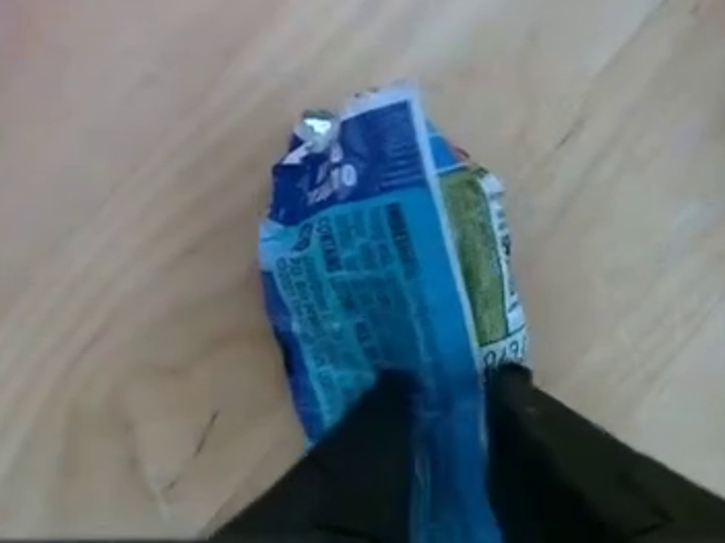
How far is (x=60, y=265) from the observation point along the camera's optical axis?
0.105 meters

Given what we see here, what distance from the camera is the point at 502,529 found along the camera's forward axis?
93 mm

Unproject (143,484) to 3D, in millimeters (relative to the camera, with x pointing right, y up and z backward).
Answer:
(-36, -35, -111)

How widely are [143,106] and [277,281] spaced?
35mm

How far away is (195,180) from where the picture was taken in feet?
0.350

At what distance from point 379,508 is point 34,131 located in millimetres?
78

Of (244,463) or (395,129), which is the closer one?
(395,129)

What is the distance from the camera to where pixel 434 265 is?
93 millimetres

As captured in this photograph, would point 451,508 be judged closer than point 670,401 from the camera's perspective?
Yes

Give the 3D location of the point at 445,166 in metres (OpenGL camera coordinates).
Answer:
(0.012, 0.015, -0.093)

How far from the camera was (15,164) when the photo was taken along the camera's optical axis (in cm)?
10.2

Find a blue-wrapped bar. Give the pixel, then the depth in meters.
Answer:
(385, 248), 0.093 meters

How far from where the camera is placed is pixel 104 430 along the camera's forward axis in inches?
4.28

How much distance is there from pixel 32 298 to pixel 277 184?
1.66 inches

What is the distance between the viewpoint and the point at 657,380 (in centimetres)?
12.5

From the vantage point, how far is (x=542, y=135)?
0.379ft

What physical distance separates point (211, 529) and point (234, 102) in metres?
0.071
